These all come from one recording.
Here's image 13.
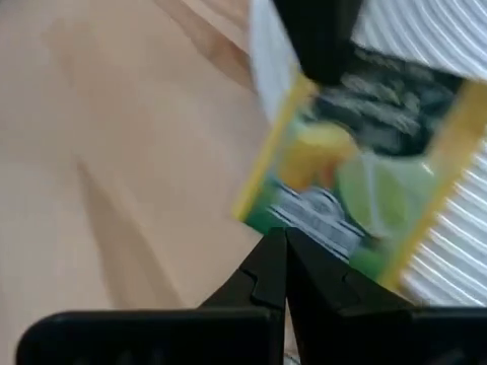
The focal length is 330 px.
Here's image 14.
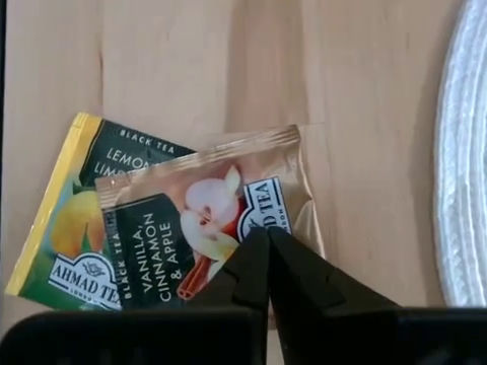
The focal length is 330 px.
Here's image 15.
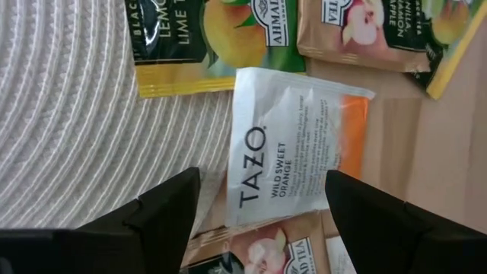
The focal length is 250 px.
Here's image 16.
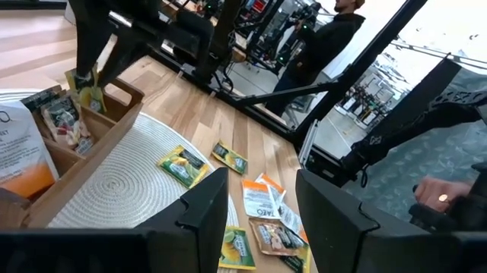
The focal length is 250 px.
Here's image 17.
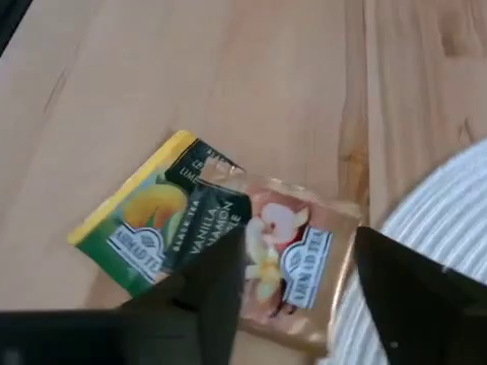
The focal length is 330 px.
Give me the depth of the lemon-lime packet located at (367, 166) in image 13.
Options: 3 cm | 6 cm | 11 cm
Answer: 11 cm
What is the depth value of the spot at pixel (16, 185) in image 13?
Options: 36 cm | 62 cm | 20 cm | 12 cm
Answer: 20 cm
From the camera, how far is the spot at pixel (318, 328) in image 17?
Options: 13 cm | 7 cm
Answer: 13 cm
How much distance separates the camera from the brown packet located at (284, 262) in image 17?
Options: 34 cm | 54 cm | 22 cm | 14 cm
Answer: 14 cm
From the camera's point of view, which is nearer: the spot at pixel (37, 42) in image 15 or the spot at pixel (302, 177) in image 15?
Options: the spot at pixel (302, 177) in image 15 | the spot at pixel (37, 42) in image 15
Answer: the spot at pixel (37, 42) in image 15
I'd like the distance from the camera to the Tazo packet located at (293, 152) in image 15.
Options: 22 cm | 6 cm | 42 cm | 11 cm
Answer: 11 cm
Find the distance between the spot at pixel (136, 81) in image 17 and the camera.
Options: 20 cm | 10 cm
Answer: 20 cm
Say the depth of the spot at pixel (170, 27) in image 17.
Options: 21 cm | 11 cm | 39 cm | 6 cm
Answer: 21 cm
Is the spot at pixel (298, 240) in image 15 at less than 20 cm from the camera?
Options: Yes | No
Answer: Yes
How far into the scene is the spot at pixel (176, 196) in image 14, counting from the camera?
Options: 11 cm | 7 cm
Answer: 11 cm
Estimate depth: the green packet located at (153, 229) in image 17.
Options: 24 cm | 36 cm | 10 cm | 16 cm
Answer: 16 cm
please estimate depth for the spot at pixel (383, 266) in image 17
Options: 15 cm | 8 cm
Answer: 8 cm
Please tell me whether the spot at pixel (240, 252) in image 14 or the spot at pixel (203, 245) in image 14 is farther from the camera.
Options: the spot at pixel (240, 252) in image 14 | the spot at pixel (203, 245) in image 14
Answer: the spot at pixel (203, 245) in image 14
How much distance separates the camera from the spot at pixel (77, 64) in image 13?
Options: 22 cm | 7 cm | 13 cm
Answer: 22 cm
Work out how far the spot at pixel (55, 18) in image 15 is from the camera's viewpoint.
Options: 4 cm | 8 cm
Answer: 8 cm
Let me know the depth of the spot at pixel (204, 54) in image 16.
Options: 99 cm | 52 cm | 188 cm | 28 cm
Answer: 28 cm
